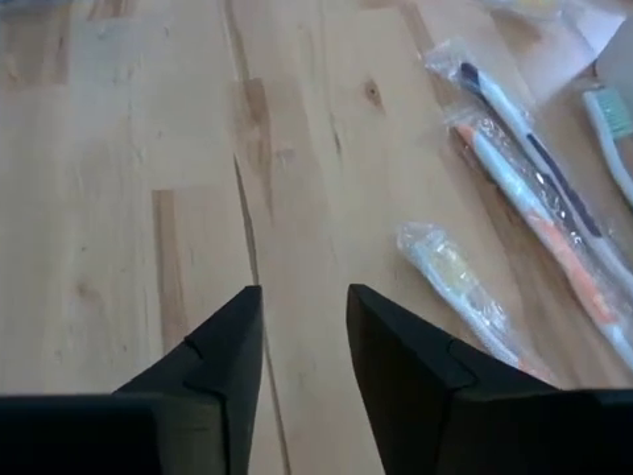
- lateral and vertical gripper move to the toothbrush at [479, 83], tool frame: right 10.6 centimetres and up 5.0 centimetres
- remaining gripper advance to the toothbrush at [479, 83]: 16.0 centimetres
